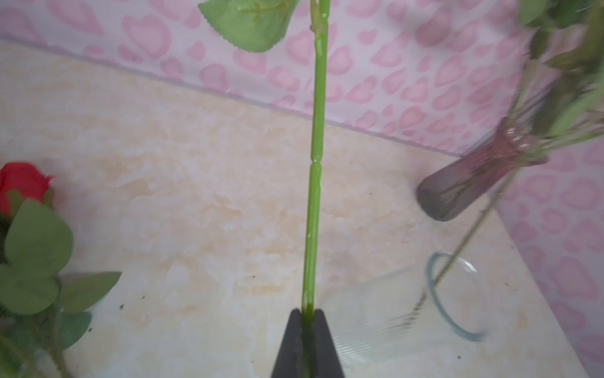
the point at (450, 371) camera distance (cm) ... 39.1
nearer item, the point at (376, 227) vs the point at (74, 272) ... point at (74, 272)
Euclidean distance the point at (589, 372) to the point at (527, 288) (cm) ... 19.5
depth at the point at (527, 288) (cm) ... 56.5
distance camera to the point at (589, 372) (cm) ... 54.3
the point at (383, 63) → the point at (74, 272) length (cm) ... 59.5
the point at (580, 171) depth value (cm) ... 58.0
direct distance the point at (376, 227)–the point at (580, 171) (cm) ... 53.4
